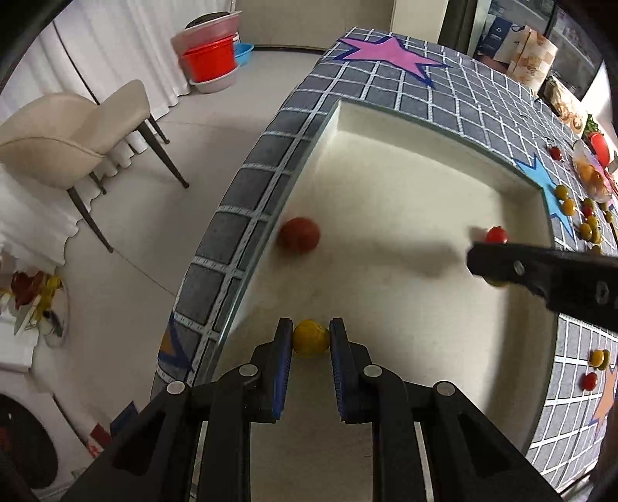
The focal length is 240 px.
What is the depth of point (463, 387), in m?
0.116
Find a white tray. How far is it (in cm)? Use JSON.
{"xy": [385, 162], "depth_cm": 17.5}
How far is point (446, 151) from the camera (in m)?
0.164
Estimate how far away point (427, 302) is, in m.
0.135
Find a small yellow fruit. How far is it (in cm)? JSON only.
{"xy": [310, 341], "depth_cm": 11.0}
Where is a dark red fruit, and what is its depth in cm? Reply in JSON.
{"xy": [299, 234], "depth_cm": 13.4}
